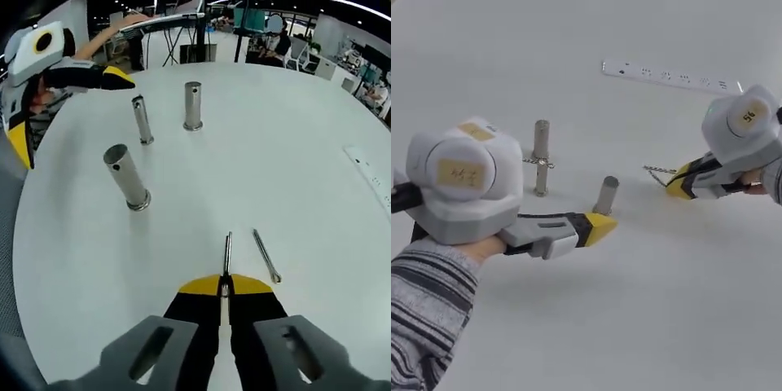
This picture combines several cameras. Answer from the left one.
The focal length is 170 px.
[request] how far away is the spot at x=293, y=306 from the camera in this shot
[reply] 11.2 centimeters
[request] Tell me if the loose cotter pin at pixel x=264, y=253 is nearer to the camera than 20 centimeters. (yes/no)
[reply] yes
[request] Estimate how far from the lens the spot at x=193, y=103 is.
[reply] 19.0 centimeters
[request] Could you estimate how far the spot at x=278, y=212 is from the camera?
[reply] 16.3 centimeters
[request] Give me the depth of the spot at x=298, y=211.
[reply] 16.2 centimeters
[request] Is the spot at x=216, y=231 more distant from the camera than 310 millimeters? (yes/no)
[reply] no
